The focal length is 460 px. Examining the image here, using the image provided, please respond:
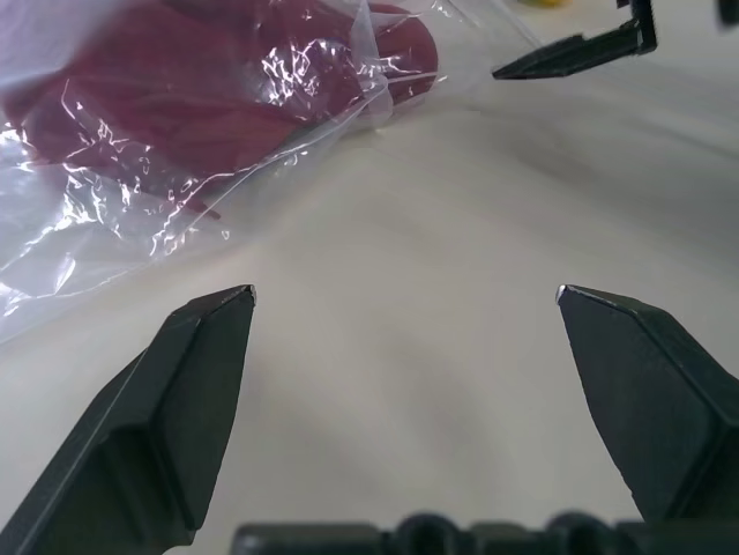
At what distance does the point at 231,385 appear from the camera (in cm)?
8.6

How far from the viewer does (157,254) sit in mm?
182

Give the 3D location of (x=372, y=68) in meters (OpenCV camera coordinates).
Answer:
(0.001, -0.108, 0.233)

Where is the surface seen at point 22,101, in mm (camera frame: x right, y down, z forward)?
(-126, -65, 163)

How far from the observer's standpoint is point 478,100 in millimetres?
277

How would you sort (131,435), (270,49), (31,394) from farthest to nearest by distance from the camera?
(270,49) → (31,394) → (131,435)

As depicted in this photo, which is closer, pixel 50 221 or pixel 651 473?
pixel 651 473

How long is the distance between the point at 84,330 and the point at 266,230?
0.080 meters

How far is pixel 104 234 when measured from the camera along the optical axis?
175 mm

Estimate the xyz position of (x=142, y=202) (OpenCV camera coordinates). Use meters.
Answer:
(-0.090, -0.030, 0.179)

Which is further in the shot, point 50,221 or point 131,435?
point 50,221

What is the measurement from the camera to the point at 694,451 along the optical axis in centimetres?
6.2

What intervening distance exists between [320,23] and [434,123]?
0.084 m

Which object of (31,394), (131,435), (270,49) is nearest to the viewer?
(131,435)

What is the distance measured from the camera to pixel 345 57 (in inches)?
8.78

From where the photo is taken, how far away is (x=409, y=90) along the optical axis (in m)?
0.259

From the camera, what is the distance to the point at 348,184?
22.8 centimetres

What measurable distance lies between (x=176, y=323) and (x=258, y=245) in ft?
0.409

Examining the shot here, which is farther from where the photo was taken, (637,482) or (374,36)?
(374,36)

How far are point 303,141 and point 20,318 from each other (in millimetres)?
137

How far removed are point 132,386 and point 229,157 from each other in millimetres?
156

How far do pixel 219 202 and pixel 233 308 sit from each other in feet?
0.402

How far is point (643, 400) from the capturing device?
7.3 centimetres
